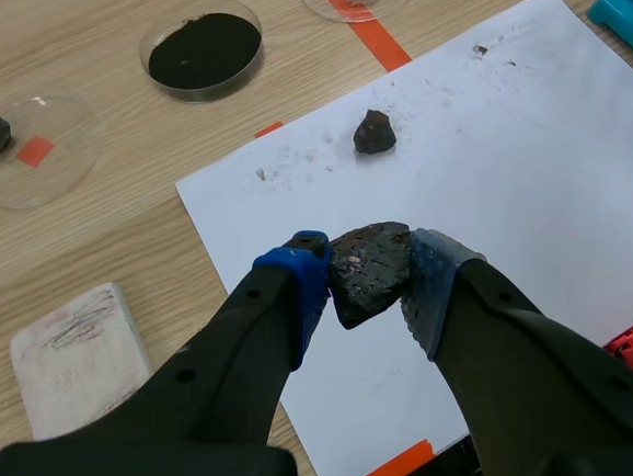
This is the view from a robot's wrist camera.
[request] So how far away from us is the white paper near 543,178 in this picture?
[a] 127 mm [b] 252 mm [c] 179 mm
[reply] b
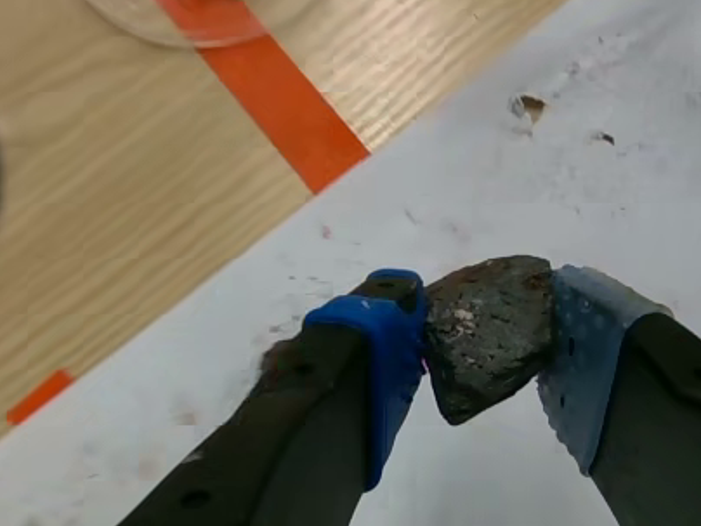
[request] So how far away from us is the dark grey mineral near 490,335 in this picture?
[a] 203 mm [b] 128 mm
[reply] b
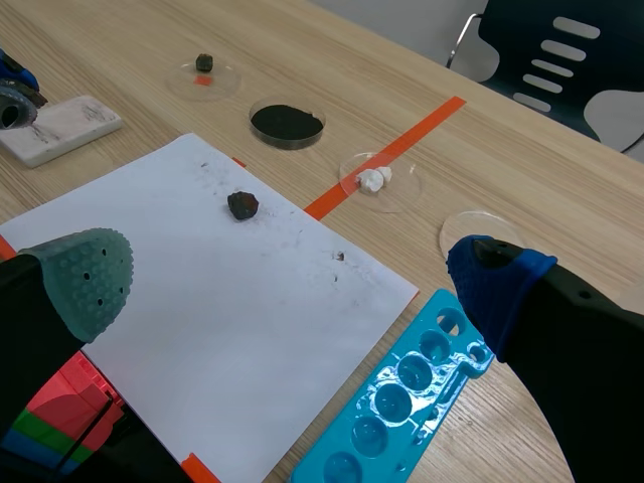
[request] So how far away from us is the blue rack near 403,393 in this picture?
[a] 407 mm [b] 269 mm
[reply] b
